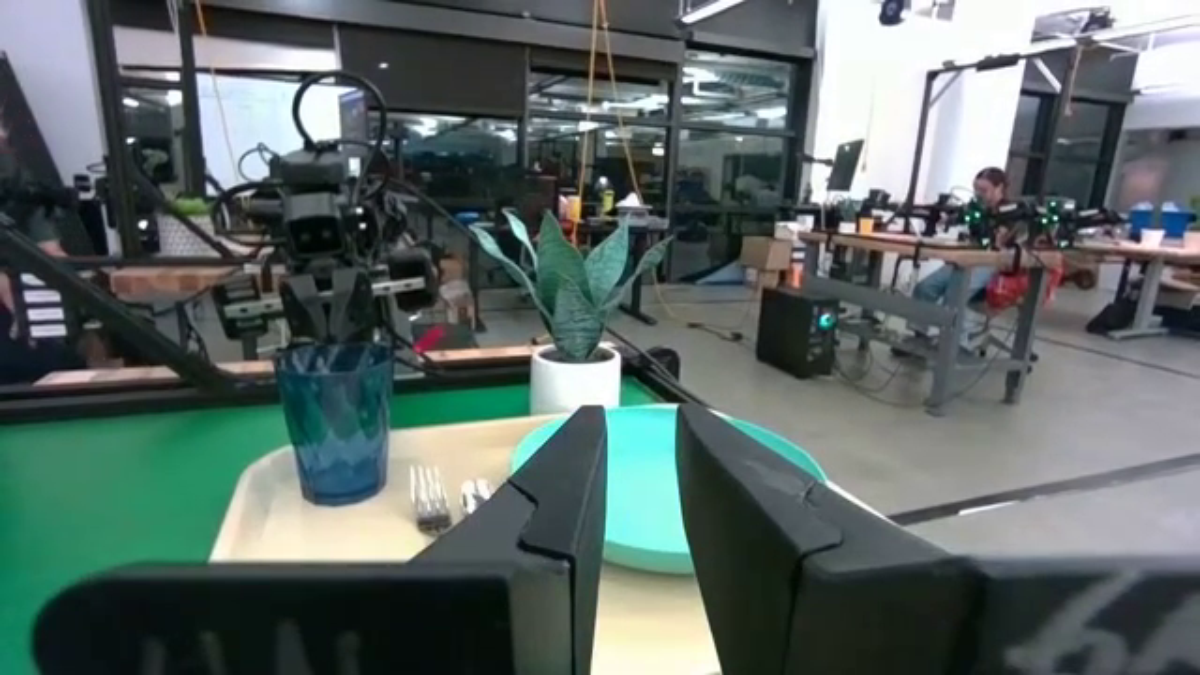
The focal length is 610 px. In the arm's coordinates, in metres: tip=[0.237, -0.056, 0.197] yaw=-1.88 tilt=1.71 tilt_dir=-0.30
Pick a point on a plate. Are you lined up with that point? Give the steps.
Plate: at (644, 525)
Spot straight below the gripper: below the picture
Gap right in the picture ≈ 0.036 m
Gap up in the picture ≈ 0.315 m
Picture right, in the arm's axes = (cos(yaw), sin(yaw)) = (cos(-1.88), sin(-1.88)) = (-0.304, -0.953)
Picture up, in the arm's axes = (-sin(yaw), cos(yaw)) = (0.953, -0.304)
Move = gap right × picture right + gap up × picture up = 0.036 × (-0.304, -0.953) + 0.315 × (0.953, -0.304) = (0.289, -0.130) m
New position = tip + move = (0.237, -0.056) + (0.289, -0.130) = (0.526, -0.186) m
Length of the move = √(0.289² + (-0.130)²) = 0.317 m
Lined up (within 0.02 m)? 0.317 ≥ 0.02, so no
